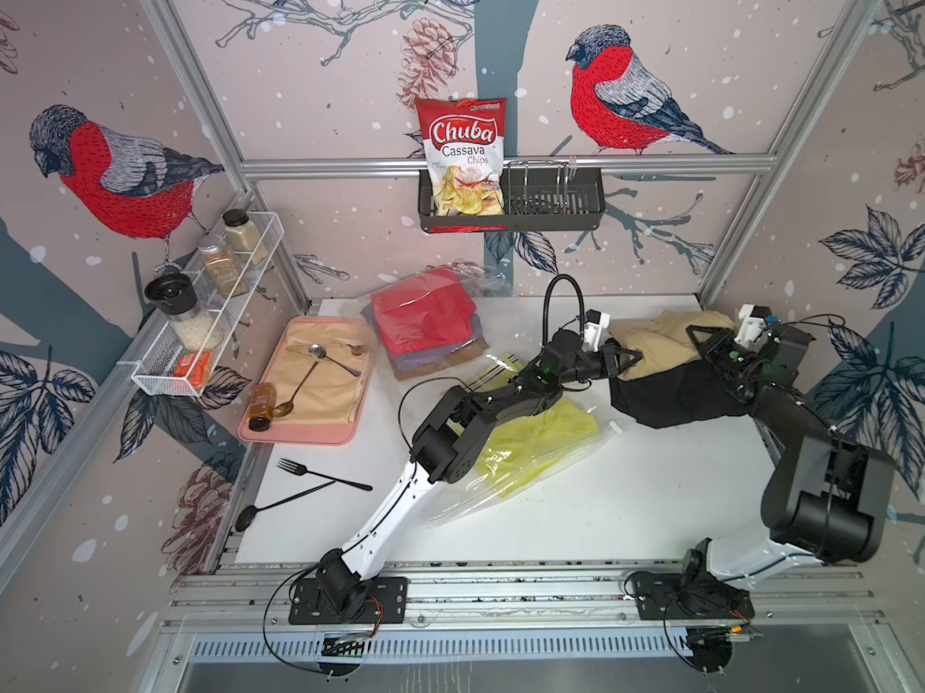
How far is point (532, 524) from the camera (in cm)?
82.9
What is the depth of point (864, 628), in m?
0.719
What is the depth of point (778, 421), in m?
0.594
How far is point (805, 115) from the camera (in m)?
0.850
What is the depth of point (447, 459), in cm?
63.5
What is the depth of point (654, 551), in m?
0.800
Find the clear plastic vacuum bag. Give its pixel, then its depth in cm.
(421, 321), 105.9 cm
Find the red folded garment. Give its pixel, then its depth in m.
(429, 309), 1.076 m
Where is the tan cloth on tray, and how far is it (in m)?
(322, 368), 1.078 m
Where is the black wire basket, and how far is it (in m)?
(540, 196), 1.094 m
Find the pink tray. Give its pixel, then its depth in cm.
(314, 390), 103.3 cm
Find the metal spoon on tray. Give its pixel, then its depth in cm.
(321, 353), 109.5 cm
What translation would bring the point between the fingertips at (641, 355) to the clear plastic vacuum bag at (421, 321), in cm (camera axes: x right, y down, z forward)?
-49.3, -7.8, 16.1
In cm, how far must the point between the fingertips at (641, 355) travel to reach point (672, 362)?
6.5
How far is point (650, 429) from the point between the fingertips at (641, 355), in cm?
18.1
